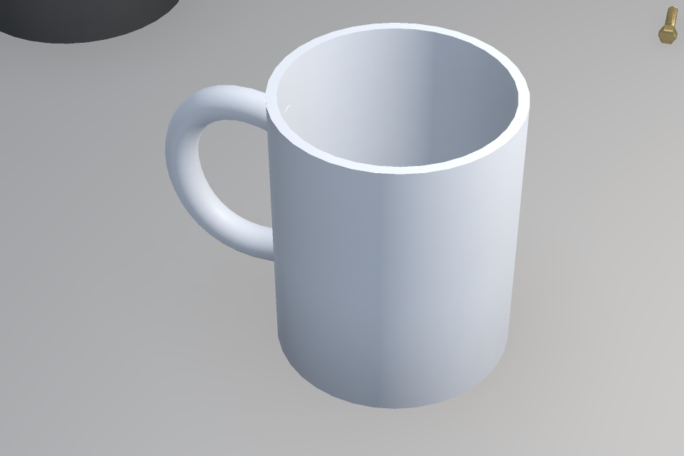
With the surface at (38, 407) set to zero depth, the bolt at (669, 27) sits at 142mm.
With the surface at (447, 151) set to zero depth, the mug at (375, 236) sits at -61mm.
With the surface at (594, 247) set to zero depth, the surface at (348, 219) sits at -96mm.
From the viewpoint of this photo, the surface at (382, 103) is 420mm away.
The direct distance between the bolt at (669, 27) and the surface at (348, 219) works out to 237mm.
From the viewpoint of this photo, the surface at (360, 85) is 414mm away.
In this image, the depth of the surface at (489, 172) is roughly 362mm.
